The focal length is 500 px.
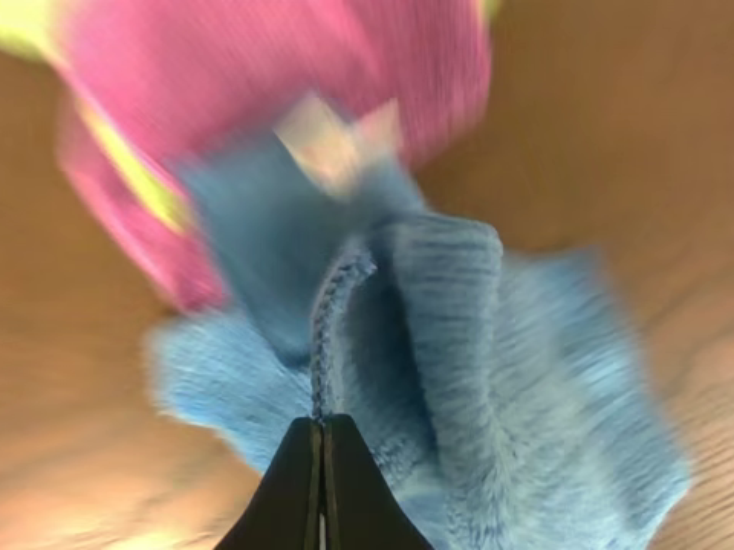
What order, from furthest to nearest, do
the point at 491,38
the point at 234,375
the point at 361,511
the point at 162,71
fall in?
1. the point at 491,38
2. the point at 234,375
3. the point at 162,71
4. the point at 361,511

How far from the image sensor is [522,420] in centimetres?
20.7

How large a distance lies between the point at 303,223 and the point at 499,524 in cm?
13.7

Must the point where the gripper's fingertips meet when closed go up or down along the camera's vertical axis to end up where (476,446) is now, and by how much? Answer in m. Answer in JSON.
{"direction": "down", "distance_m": 0.029}

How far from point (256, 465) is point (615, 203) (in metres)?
0.194

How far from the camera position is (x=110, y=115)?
0.166 metres

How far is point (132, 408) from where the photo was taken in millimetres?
186

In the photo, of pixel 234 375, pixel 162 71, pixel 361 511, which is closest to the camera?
pixel 361 511

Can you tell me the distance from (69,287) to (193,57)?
0.330 feet

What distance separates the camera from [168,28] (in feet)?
0.541

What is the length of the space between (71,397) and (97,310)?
35 mm

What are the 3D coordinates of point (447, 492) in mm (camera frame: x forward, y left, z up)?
(187, -29, -81)

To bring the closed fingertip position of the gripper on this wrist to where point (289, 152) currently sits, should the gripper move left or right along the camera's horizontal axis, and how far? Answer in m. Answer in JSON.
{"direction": "left", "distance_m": 0.019}

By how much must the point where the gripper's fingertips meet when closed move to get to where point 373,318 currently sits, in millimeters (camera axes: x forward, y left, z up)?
(91, -12, 18)

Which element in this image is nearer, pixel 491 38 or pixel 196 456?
pixel 196 456

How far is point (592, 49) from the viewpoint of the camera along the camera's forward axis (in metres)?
0.240

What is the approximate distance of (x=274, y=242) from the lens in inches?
7.37

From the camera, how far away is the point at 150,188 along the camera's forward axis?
17.9 cm

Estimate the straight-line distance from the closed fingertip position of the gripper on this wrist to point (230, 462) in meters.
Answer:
0.116

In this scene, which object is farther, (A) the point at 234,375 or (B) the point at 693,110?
(B) the point at 693,110

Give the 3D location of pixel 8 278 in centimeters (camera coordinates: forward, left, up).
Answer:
(17.9, 14.0, -0.2)

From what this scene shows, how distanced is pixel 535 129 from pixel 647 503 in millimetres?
169

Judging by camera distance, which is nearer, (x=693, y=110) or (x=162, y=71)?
(x=162, y=71)

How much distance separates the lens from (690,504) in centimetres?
23.4

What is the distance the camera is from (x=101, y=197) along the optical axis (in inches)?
7.18

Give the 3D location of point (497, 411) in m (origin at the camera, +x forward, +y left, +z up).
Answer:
(0.203, -0.051, -0.054)
